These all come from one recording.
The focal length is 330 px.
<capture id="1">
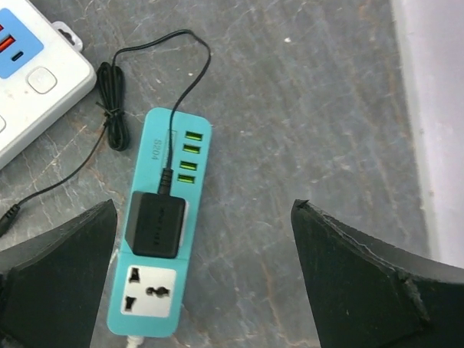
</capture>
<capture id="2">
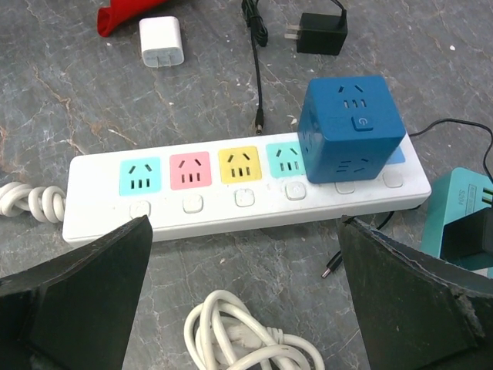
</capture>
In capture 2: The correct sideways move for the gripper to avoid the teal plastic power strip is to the left.
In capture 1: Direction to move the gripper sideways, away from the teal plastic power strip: right.
